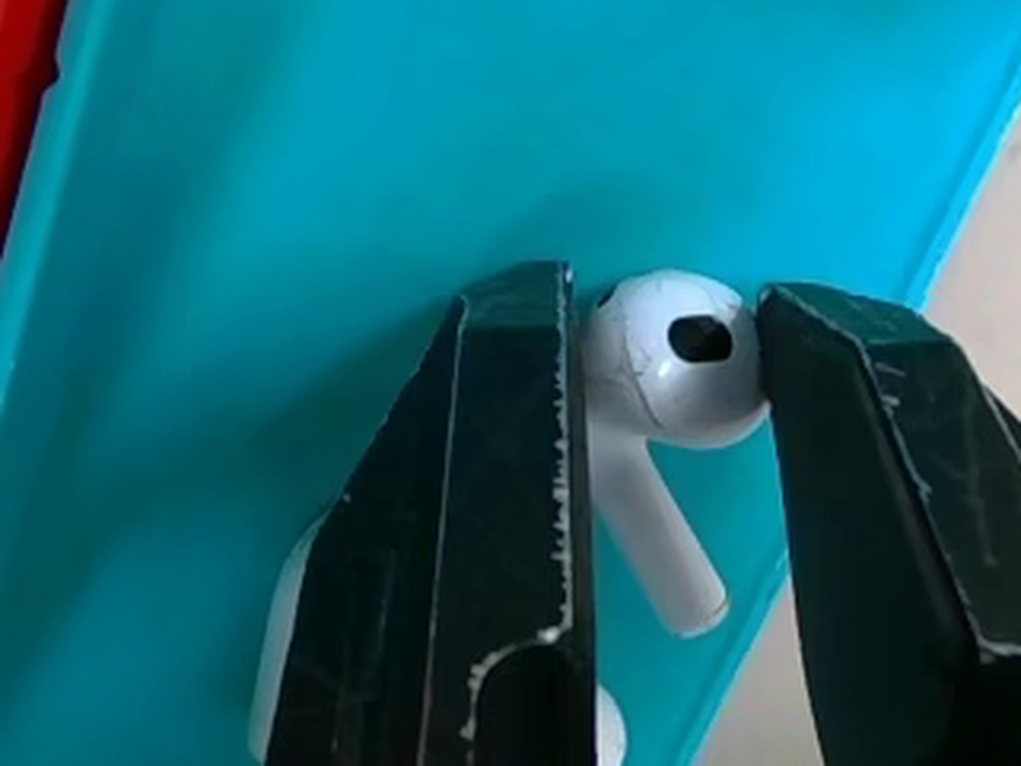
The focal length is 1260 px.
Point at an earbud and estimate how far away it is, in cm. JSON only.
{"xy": [672, 376], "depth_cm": 9.6}
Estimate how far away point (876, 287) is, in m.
0.116
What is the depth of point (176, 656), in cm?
10.4
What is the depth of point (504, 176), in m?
0.102
